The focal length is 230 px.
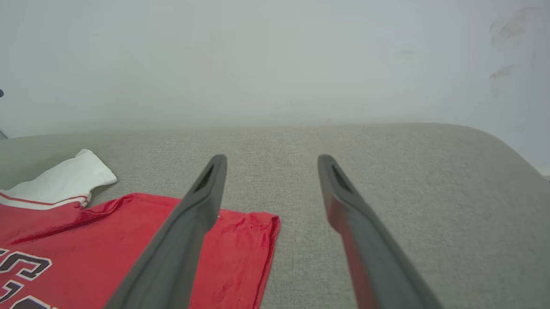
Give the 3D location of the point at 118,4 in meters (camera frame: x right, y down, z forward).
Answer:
(-0.316, -0.303, 0.437)

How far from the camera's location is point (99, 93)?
0.57m

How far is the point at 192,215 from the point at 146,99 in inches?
23.70

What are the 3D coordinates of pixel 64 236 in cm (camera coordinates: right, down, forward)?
(-23.3, 9.1, 24.5)

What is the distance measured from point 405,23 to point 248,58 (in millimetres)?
308

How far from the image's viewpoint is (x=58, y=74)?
55.2cm

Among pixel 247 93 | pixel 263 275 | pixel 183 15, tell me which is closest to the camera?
pixel 263 275

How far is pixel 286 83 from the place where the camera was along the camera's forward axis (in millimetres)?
514

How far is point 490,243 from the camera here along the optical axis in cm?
21.9

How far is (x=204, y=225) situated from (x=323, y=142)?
296 mm

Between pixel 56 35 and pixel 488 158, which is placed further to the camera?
pixel 56 35

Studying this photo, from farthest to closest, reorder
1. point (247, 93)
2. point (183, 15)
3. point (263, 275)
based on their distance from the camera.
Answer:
point (247, 93) > point (183, 15) > point (263, 275)

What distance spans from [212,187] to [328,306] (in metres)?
0.16

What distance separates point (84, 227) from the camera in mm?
255

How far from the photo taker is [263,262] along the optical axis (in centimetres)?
21.2

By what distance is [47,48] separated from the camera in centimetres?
50.8

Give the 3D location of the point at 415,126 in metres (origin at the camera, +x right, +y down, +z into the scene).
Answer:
(0.240, -0.049, 0.395)

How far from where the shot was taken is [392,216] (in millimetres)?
245

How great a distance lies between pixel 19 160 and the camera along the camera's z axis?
395 mm

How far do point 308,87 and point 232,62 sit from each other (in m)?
0.18

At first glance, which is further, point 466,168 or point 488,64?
point 488,64

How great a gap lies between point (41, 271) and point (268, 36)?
0.48 metres

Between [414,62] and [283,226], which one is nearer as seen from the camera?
[283,226]
